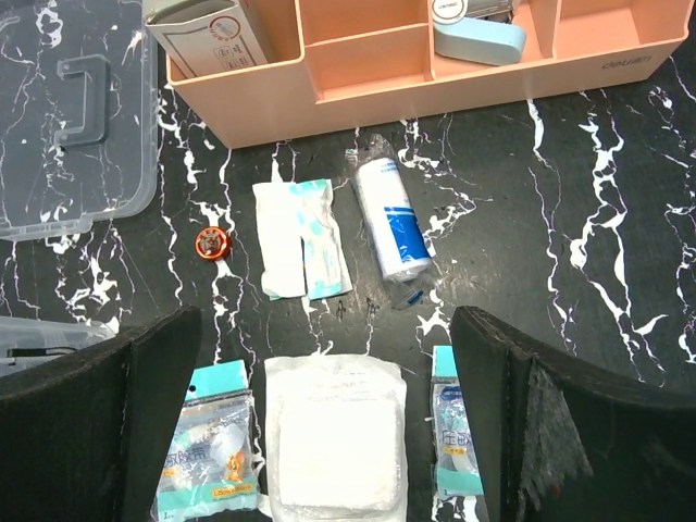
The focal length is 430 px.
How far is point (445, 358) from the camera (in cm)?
26.7
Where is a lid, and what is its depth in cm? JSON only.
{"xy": [78, 59], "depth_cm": 36.5}
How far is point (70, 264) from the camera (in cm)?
33.6
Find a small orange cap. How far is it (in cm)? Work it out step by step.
Pixel: (213, 244)
Edge pixels: (196, 243), (230, 243)
Apparent size = 230 - 196 = 34 px
True size ~ 2.6 cm
Depth = focal length * true size / apparent size = 430 * 2.6 / 34 = 32.9 cm
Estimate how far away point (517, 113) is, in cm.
31.8
